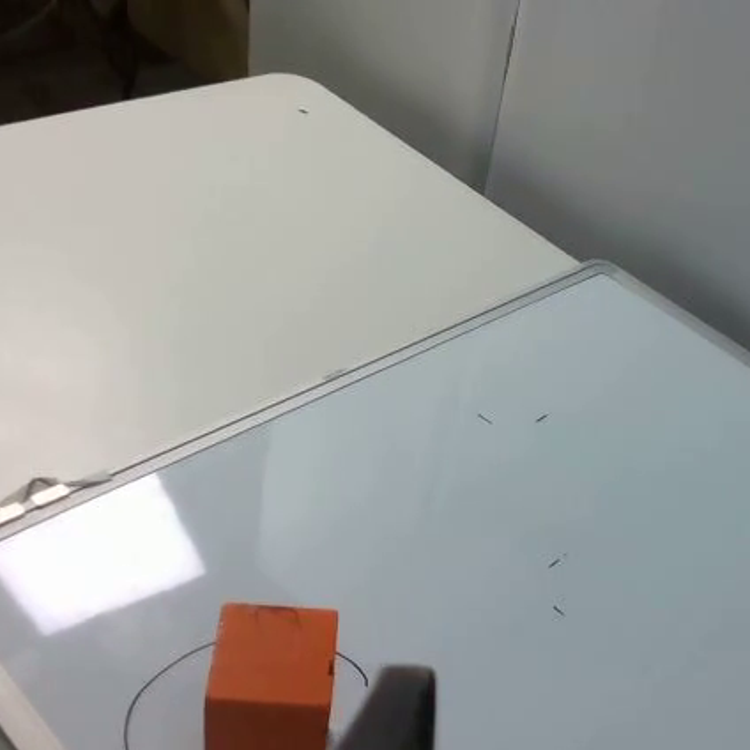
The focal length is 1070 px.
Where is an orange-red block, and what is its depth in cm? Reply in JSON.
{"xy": [271, 681], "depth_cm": 44.1}
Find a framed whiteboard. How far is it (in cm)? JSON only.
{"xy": [651, 565], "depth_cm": 66.6}
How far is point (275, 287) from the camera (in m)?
0.827
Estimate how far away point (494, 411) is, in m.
0.752
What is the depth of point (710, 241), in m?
0.876
